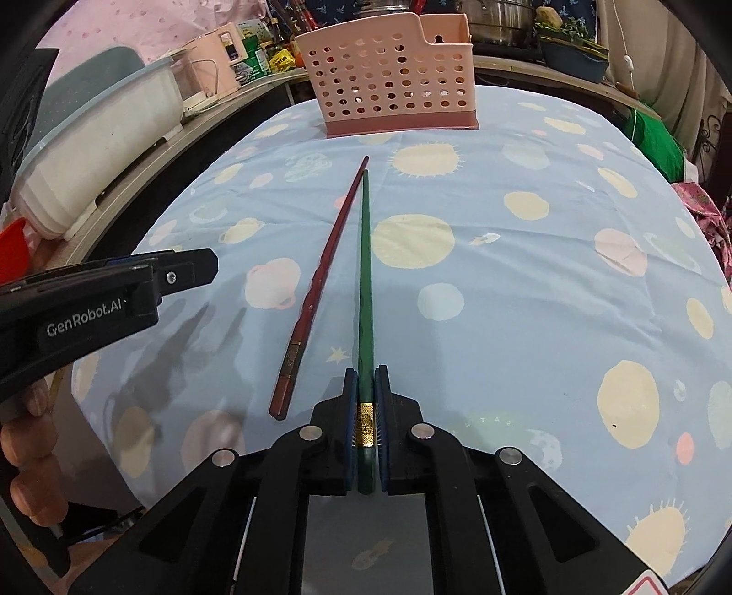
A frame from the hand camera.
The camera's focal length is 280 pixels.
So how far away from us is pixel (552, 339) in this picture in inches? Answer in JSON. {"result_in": 4.7}
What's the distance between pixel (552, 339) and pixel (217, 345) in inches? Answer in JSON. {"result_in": 7.6}
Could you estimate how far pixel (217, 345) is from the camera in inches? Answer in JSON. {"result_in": 6.3}
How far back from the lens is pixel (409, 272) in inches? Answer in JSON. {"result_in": 6.3}
